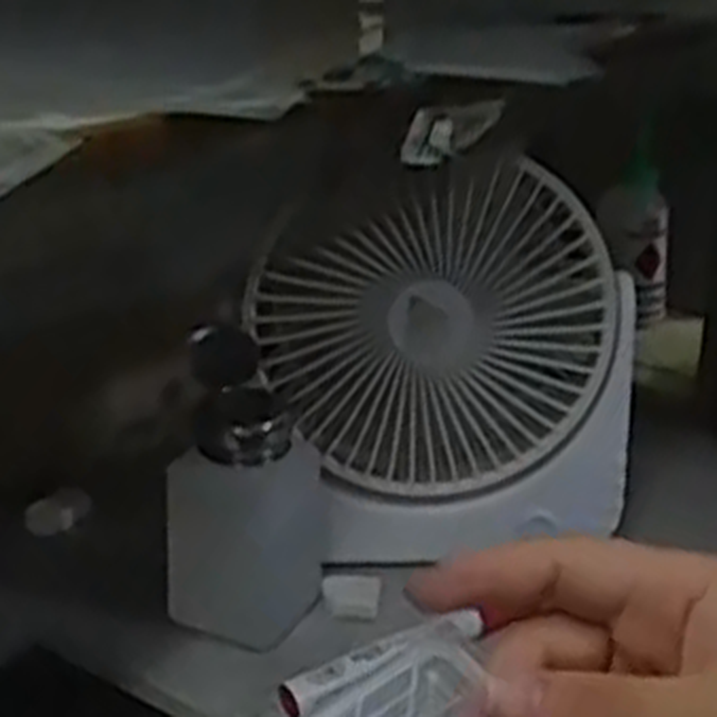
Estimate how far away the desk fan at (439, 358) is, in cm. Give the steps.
Opposite edges: (439, 167), (439, 559)
Actual size ≈ 17.7 cm
Size in pixels = 559 − 167 = 392 px
Focal length ≈ 1300 px
Distance = focal length × actual size ÷ size in pixels = 1300 × 17.7 ÷ 392 = 58.7 cm
